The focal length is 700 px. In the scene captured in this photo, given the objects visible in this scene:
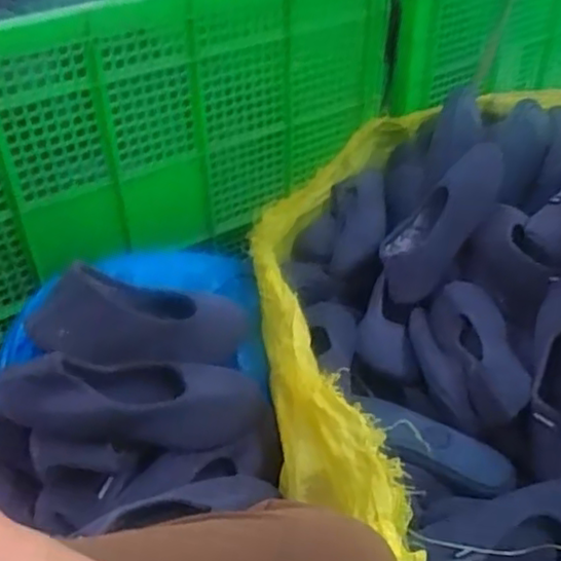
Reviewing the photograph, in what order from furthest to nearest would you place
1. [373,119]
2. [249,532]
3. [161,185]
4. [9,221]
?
[373,119] > [161,185] > [9,221] > [249,532]

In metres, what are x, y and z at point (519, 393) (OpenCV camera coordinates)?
(0.256, 0.121, 0.739)

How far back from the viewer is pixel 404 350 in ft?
2.99

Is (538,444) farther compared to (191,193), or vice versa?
(191,193)

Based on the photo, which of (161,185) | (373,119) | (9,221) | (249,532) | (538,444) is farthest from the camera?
(373,119)

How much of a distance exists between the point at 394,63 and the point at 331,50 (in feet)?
0.56

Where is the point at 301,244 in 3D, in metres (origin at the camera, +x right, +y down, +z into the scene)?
(0.037, -0.063, 1.244)

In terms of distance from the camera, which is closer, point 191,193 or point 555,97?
point 191,193

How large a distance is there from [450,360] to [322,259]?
400mm

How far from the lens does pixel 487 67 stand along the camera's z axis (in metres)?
1.41

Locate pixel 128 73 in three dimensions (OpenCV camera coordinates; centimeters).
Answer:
(-20.6, -28.1, 99.9)

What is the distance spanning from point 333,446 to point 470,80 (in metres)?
1.03

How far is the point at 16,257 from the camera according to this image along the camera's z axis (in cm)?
102.5

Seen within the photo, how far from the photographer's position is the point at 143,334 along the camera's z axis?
27.82 inches

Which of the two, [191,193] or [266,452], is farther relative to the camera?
[191,193]

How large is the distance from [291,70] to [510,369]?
0.62 metres

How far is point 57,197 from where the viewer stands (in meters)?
1.02

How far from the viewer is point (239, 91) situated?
3.615 ft

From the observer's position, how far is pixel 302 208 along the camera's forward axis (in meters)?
1.22

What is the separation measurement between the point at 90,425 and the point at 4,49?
0.49 metres

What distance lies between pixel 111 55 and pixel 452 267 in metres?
0.54

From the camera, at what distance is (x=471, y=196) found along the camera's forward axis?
3.357 feet

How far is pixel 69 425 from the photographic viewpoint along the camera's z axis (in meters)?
0.65
